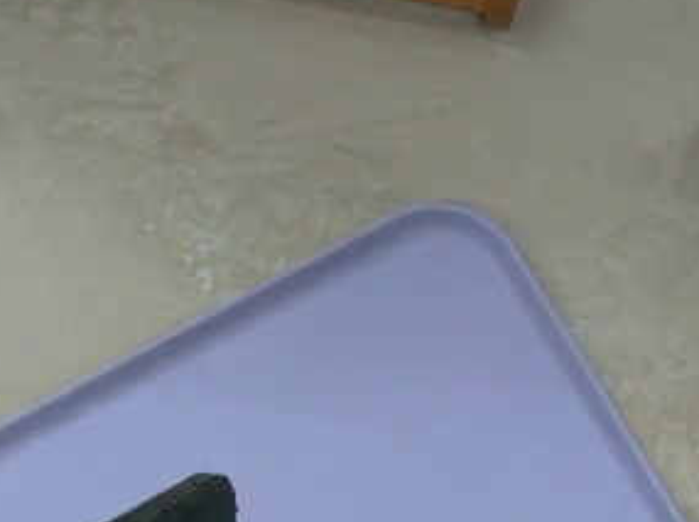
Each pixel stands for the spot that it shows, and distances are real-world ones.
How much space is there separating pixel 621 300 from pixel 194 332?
169 mm

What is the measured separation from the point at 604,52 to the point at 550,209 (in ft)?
0.251

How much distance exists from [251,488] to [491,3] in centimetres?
20.9

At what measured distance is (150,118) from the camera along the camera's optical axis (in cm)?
40.2

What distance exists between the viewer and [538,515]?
36.0 cm

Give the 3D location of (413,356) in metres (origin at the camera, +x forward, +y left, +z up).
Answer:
(0.376, -0.025, -0.037)

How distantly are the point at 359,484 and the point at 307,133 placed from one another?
0.462 ft

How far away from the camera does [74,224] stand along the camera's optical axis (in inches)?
15.31

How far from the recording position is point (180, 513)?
0.130 meters

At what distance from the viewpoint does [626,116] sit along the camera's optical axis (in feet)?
1.346

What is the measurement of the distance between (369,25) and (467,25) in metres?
0.041

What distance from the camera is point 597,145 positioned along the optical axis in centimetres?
40.6

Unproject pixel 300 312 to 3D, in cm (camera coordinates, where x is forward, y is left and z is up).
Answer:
(38.0, 1.8, -2.0)

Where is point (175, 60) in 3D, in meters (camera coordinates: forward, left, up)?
(0.409, 0.066, 0.077)

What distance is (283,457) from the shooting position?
365 mm

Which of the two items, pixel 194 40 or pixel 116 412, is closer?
pixel 116 412

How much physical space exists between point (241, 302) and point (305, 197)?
5.2cm

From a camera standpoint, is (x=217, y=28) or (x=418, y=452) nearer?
(x=418, y=452)

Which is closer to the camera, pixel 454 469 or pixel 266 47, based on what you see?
pixel 454 469

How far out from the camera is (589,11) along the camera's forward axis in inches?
16.65

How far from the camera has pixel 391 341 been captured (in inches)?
14.87
